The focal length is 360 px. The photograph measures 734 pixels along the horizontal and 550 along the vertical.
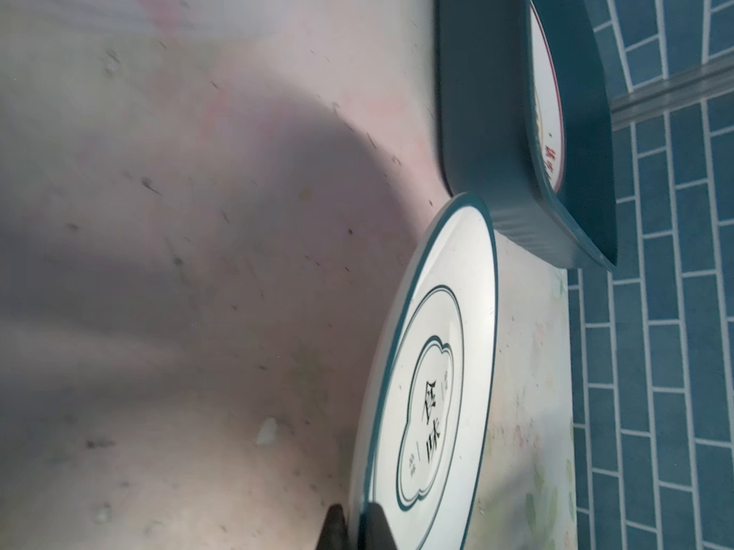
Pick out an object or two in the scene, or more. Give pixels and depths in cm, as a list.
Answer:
- white plate [435, 385]: 16.9 cm
- teal plastic bin [479, 131]: 25.2 cm

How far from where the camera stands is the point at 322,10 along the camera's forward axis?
0.663 feet

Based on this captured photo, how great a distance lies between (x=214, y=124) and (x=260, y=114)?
2.4cm

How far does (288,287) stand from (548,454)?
1.399 feet

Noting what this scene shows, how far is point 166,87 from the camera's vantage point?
131mm

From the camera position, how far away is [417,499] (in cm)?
15.0

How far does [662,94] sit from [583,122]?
18.3cm

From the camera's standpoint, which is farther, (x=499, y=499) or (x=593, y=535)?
(x=593, y=535)

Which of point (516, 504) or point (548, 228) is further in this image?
point (516, 504)

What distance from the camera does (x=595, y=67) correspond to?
47.6cm

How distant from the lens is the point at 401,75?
0.258 m

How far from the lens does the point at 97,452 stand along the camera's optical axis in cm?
10.0

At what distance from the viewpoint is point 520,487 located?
1.148ft

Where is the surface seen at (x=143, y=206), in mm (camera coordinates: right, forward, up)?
(-75, 119, 21)

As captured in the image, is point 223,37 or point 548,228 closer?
point 223,37

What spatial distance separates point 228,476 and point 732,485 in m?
0.660

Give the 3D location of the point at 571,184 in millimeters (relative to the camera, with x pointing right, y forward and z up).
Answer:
(279, 516, 112)

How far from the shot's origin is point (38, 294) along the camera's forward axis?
95 millimetres
